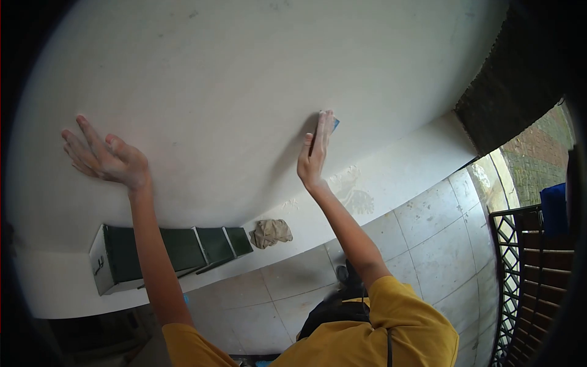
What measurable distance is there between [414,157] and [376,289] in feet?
2.430

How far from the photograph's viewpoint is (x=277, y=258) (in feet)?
2.976

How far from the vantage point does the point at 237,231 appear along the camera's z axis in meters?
0.988

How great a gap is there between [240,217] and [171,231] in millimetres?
326

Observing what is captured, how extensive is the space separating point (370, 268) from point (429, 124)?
0.845 meters

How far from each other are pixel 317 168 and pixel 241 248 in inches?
28.73

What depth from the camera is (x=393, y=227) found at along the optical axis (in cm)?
125.8

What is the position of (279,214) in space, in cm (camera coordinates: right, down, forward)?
(-7.4, 10.8, 92.8)

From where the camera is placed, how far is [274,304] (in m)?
1.423

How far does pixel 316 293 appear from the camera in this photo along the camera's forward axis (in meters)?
1.329

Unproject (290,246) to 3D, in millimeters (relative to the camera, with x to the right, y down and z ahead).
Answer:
(-15, 264, 897)

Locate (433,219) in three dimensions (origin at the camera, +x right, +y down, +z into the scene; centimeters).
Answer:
(110.7, 21.3, 118.5)

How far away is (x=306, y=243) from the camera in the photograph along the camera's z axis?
891 mm

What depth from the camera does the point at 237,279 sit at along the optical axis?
1567 millimetres

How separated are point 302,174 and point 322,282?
1.195 metres

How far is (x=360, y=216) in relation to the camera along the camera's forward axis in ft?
2.735

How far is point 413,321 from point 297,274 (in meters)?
1.319

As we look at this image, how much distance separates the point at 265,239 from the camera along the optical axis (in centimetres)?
91.6
